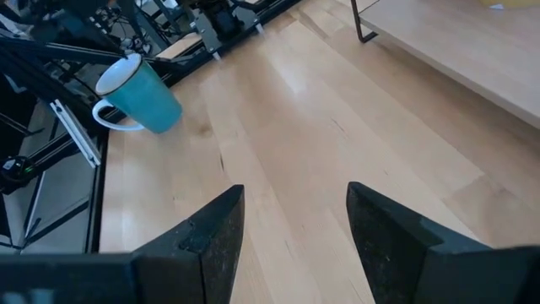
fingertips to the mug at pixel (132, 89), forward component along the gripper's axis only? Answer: 35 centimeters
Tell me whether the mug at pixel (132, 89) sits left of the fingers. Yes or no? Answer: yes
